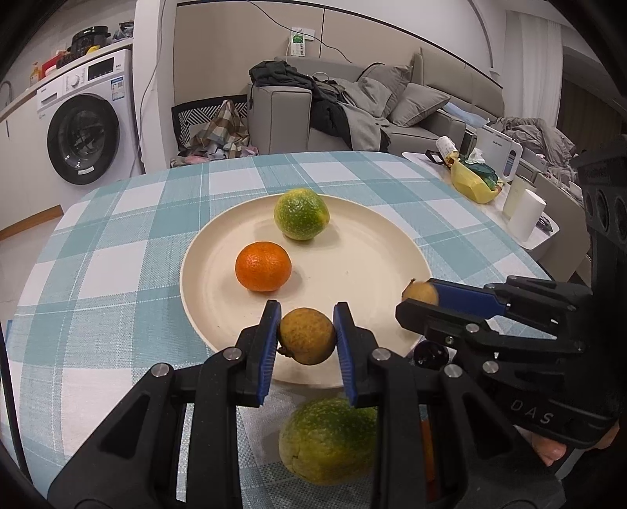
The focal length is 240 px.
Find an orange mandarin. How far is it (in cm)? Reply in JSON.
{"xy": [263, 266], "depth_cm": 17.6}
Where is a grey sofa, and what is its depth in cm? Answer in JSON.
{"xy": [413, 141], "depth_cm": 127.7}
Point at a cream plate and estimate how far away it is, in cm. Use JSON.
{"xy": [365, 274], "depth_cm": 22.1}
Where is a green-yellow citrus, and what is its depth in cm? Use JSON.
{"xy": [301, 213], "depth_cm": 22.7}
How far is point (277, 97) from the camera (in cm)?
92.5
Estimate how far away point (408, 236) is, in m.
0.23
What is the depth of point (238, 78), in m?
1.38
